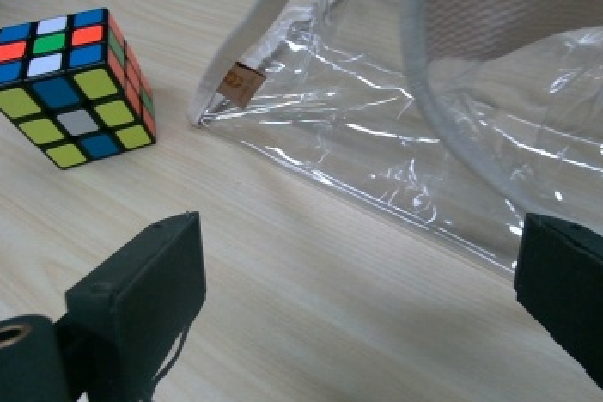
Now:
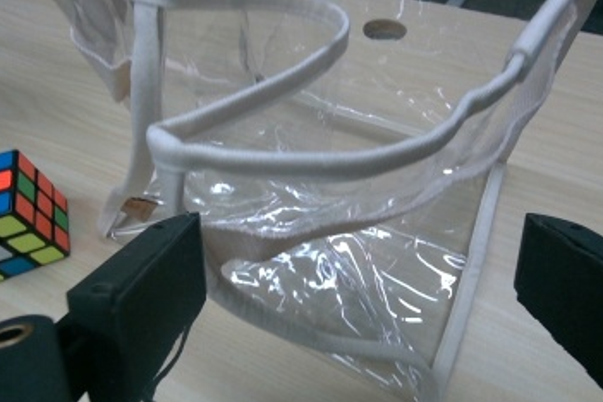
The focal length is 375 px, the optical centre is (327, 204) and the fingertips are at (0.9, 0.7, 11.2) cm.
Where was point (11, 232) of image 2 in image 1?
[100, 94]
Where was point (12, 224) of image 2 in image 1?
[103, 82]
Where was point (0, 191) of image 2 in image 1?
[92, 43]
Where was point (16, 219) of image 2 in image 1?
[108, 74]
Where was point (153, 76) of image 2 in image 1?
out of view
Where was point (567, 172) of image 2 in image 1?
out of view
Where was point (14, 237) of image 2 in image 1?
[103, 103]
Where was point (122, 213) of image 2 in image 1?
[219, 95]
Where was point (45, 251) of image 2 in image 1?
[133, 131]
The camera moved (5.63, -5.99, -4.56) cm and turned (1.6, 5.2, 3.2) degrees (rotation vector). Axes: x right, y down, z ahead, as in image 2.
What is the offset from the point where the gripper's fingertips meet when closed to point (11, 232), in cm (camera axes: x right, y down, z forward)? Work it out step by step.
Match in image 1: (100, 94)
Lens distortion: small
With the camera's turn undone = (100, 94) rotated by (-1.6, -5.2, -3.2) degrees = (47, 113)
Disparity in y = 113 − 232 = -119 px
Pixels from centre = 113 − 204 = -91 px
Depth = (focal length × move down − pixels from centre × move ahead) / disparity = (375 × (-5.99) − (-91) × (-4.56)) / (-119) = (-2246.25 − 414.96) / (-119) = -2661.21 / (-119) = 22.4 cm
Right of the camera ≈ -19.1 cm
Down from the camera ≈ 1.7 cm
From the fingertips = (right, down, depth) − fingertips = (-19.1, 1.7, 22.4) − (0.9, 0.7, 11.2) = (-20.0, 1.0, 11.2) cm
Between the fingers? no
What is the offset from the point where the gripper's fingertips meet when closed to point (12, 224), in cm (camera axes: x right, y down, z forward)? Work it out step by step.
Match in image 1: (103, 82)
Lens distortion: small
With the camera's turn undone = (103, 82) rotated by (-1.6, -5.2, -3.2) degrees = (50, 101)
Disparity in y = 101 − 224 = -123 px
Pixels from centre = 101 − 204 = -103 px
Depth = (focal length × move down − pixels from centre × move ahead) / disparity = (375 × (-5.99) − (-103) × (-4.56)) / (-123) = (-2246.25 − 469.68) / (-123) = -2715.93 / (-123) = 22.1 cm
Right of the camera ≈ -18.8 cm
Down from the camera ≈ 1.2 cm
From the fingertips = (right, down, depth) − fingertips = (-18.8, 1.2, 22.1) − (0.9, 0.7, 11.2) = (-19.7, 0.5, 10.9) cm
Between the fingers? no
